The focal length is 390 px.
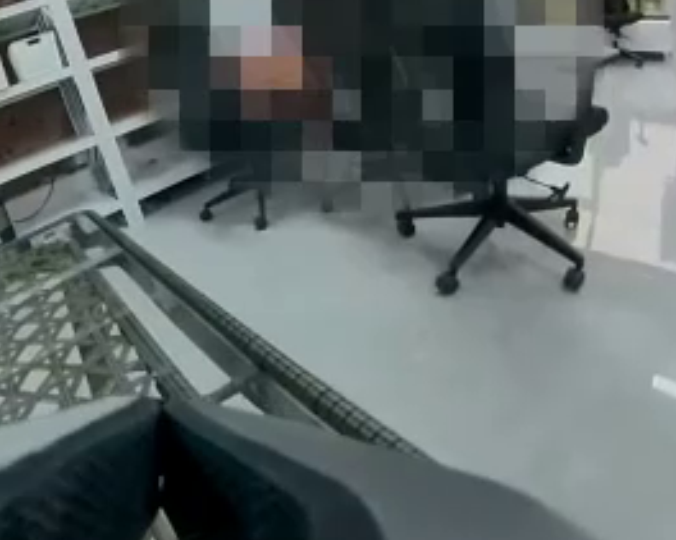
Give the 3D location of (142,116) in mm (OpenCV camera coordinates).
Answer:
(-1178, -974, 2085)

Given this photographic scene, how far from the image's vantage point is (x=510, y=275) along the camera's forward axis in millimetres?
1350

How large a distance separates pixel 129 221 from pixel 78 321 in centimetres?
206.4

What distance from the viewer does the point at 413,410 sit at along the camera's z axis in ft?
3.214

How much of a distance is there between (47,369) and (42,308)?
0.103 meters

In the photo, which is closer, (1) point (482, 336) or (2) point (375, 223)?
(1) point (482, 336)

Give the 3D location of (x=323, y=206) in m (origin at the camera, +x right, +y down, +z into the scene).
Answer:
(-0.060, -0.307, 1.923)

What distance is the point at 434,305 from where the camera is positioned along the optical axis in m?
1.278

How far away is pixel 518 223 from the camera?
1.365 metres

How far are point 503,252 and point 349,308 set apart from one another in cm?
59.1

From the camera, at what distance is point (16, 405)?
0.206 metres

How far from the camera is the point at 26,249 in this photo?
41.3 centimetres

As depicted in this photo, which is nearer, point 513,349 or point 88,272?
point 88,272

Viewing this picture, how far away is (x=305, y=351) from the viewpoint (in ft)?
3.841

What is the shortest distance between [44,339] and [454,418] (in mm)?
901

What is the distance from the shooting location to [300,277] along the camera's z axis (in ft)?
4.869

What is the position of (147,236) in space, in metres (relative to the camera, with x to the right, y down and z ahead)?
(-1.022, -0.166, 1.938)

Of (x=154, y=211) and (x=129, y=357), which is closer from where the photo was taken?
(x=129, y=357)

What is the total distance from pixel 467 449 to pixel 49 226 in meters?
0.939

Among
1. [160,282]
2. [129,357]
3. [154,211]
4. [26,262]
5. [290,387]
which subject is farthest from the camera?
[154,211]

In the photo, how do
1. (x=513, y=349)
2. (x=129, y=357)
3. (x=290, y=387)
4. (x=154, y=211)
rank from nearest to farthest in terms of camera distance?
(x=290, y=387) → (x=129, y=357) → (x=513, y=349) → (x=154, y=211)

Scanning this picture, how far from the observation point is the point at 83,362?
247 millimetres

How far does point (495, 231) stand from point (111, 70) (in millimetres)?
2567
